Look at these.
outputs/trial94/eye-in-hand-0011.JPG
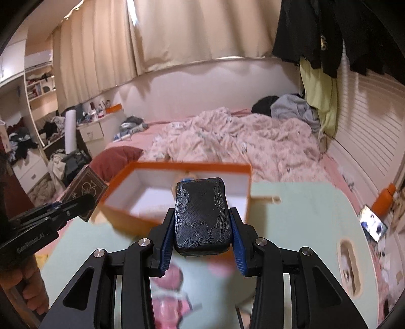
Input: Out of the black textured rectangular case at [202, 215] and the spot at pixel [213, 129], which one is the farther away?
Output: spot at pixel [213, 129]
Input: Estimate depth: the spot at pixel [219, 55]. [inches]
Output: 41.1
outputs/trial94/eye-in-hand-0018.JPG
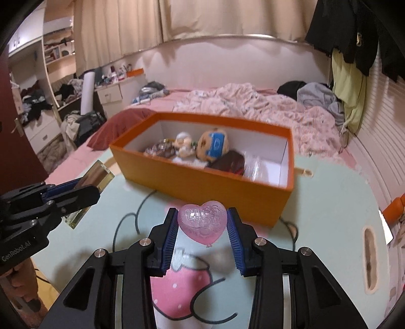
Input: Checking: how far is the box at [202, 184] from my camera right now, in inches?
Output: 6.1
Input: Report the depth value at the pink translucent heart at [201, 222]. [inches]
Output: 4.2
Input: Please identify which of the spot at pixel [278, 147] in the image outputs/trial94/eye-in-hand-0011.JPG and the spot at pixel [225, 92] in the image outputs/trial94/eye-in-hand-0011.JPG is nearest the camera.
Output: spot at pixel [278, 147] in the image outputs/trial94/eye-in-hand-0011.JPG
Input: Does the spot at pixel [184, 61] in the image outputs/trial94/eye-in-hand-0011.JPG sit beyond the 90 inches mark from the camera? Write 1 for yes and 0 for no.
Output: 0
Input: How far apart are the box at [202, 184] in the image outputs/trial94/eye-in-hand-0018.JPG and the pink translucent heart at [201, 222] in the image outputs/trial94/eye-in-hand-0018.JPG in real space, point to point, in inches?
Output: 2.1
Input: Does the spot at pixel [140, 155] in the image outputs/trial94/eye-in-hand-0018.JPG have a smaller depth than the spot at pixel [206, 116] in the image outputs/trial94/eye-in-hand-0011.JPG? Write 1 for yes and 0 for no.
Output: 1
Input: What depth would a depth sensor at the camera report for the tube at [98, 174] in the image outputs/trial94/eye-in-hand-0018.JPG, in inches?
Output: 4.7
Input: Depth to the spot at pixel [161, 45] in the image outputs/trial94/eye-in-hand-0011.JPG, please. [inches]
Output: 41.7
